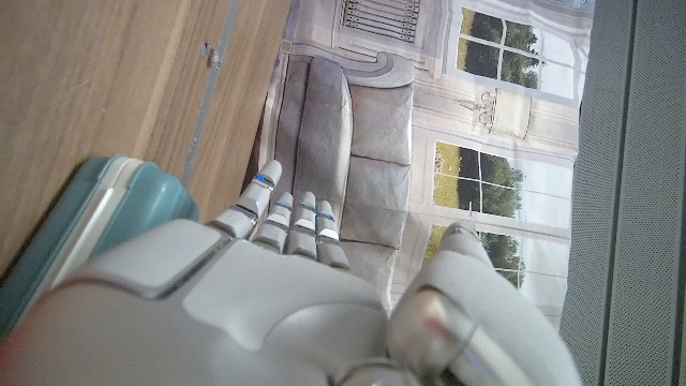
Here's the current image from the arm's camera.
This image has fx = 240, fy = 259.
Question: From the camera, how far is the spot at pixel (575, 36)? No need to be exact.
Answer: Depth: 69 centimeters.

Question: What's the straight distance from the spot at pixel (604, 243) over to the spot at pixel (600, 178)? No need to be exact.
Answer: About 28 centimeters.

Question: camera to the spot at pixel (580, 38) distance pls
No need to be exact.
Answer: I'd estimate 69 centimeters.

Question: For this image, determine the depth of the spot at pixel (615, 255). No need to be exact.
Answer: Approximately 102 centimeters.

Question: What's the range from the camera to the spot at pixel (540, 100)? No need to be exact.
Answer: Somewhere near 67 centimeters.

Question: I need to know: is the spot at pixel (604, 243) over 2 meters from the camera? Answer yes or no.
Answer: No.

